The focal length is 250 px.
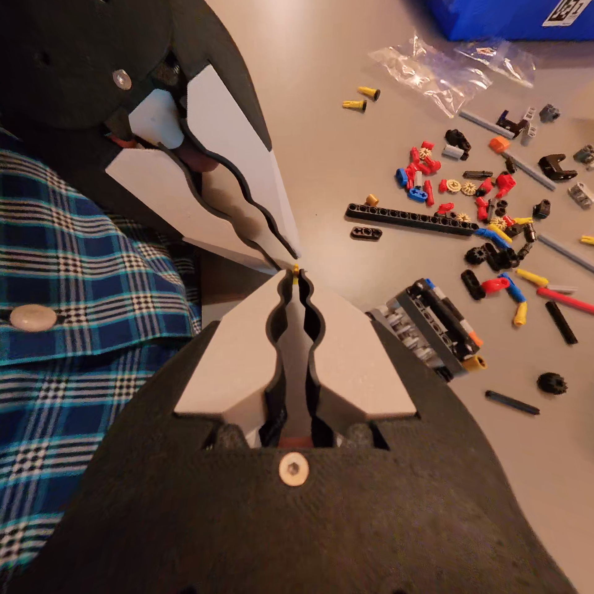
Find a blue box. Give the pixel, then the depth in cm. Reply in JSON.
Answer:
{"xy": [501, 19], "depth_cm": 28.7}

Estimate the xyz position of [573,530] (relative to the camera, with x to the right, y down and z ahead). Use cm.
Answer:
(14.9, 12.6, 13.4)

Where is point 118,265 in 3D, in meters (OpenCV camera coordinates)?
(-0.075, -0.013, 0.105)

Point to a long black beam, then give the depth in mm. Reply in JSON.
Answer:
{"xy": [411, 220], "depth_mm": 191}

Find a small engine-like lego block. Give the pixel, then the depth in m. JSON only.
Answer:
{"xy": [434, 334], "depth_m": 0.139}

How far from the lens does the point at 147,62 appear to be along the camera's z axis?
9.7 centimetres

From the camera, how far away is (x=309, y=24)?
11.49 inches

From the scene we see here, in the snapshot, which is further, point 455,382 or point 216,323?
point 455,382

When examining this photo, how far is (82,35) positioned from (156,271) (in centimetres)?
8.7

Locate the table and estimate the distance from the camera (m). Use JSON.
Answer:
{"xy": [337, 112], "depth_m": 0.241}

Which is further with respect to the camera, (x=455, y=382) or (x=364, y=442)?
(x=455, y=382)

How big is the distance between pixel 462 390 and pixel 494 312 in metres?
0.063

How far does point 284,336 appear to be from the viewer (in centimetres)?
16.0

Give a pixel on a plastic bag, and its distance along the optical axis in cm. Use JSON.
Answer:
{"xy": [443, 74], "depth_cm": 26.7}

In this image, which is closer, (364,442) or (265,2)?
(364,442)

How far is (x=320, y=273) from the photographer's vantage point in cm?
17.8

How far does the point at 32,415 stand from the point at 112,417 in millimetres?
21

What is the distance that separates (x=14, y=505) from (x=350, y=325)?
0.368 feet

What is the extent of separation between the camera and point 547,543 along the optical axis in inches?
5.17

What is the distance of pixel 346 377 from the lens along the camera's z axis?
0.240ft

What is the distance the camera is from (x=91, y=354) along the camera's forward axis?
8.8 cm

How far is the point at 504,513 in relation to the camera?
0.154ft
